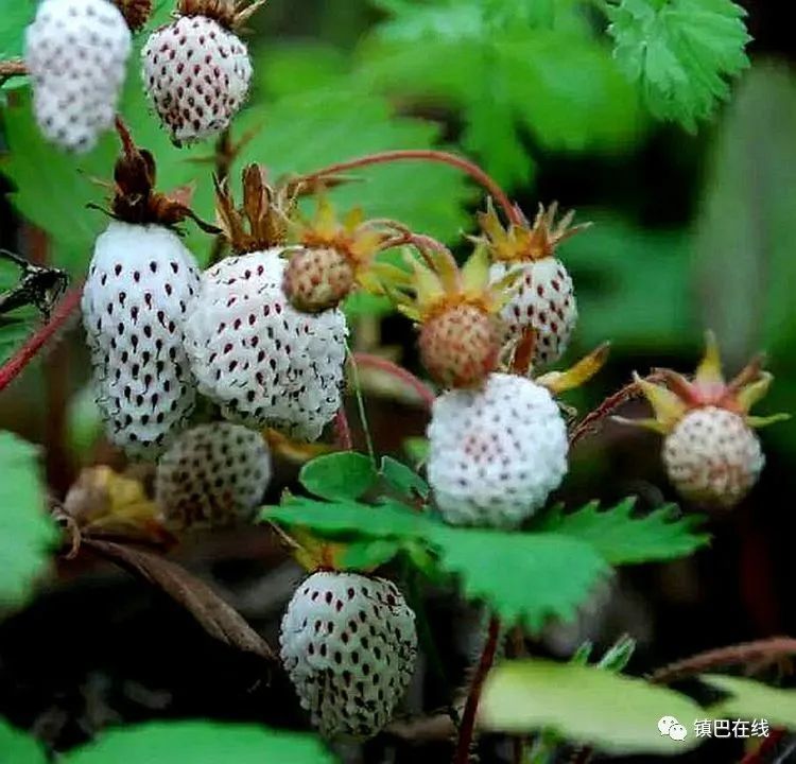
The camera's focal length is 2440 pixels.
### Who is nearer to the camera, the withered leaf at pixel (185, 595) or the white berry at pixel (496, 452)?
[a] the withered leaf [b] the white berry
b

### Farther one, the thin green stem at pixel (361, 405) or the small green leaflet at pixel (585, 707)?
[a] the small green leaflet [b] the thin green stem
b

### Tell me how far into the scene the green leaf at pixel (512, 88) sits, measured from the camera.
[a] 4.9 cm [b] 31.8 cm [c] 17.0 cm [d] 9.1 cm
b

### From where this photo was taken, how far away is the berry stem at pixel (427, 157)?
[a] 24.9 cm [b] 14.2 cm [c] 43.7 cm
a

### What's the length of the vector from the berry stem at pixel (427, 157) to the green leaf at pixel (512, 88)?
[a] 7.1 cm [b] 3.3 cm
a

